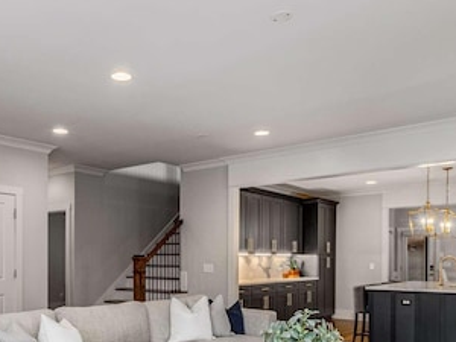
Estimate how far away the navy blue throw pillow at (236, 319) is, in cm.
495.7
